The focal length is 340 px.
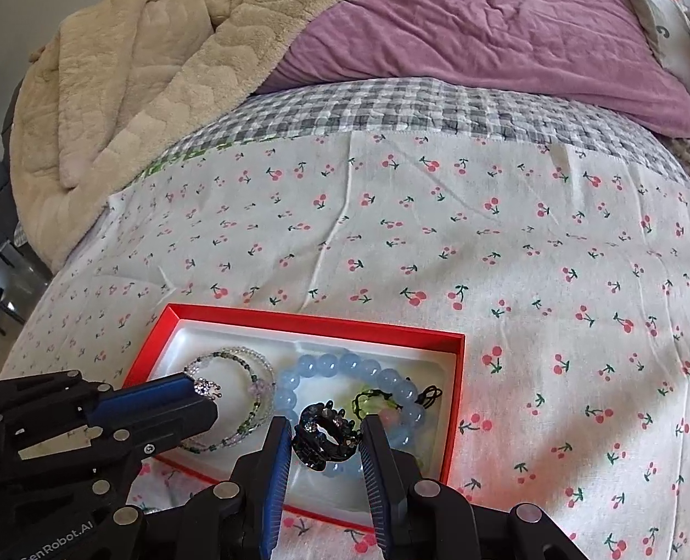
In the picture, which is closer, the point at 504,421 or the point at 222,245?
the point at 504,421

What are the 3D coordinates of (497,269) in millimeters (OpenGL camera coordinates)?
(103, 11, -213)

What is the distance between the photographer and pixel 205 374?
0.179 meters

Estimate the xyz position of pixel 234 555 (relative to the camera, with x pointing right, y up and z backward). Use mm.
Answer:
(-25, -61, -54)

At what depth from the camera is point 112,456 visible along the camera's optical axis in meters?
0.088

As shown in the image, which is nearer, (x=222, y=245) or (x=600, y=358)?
(x=600, y=358)

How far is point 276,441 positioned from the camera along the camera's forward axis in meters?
0.095

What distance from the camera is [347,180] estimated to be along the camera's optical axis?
1.032 ft

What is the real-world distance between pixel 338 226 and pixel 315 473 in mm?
204

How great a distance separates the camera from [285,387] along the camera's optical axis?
160 millimetres

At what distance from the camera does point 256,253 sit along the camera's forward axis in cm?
28.1

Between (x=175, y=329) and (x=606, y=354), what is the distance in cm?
28.4

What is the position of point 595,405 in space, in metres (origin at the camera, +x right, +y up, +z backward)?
(0.151, -0.065, -0.150)

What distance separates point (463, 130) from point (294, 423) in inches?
12.32

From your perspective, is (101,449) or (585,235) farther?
(585,235)

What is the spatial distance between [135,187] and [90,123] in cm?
28.0

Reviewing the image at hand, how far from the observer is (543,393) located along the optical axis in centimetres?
16.3

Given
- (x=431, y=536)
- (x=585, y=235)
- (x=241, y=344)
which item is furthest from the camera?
(x=585, y=235)

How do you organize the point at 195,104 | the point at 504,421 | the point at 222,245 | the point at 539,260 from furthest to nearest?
1. the point at 195,104
2. the point at 222,245
3. the point at 539,260
4. the point at 504,421

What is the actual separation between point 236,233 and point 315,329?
0.166 m

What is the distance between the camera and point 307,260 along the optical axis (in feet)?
0.864

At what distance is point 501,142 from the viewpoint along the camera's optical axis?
0.282m

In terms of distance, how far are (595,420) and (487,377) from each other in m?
0.074
